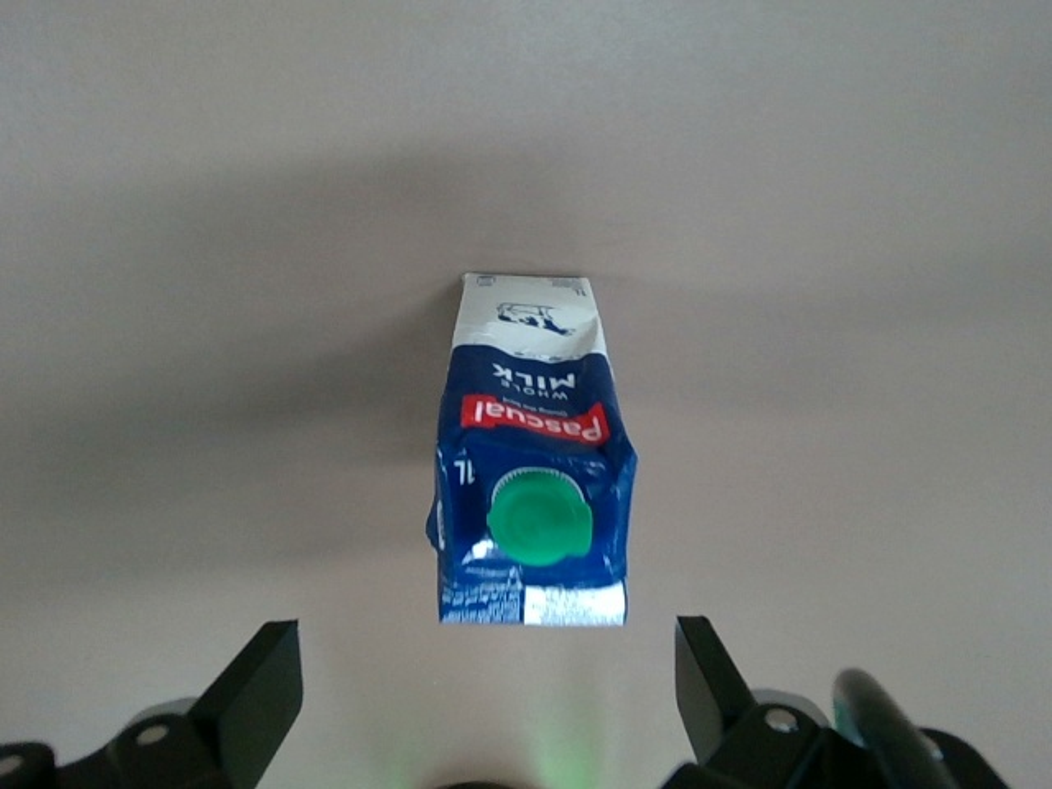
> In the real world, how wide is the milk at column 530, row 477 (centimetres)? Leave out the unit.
6.9
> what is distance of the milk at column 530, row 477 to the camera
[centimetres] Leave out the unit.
21.6
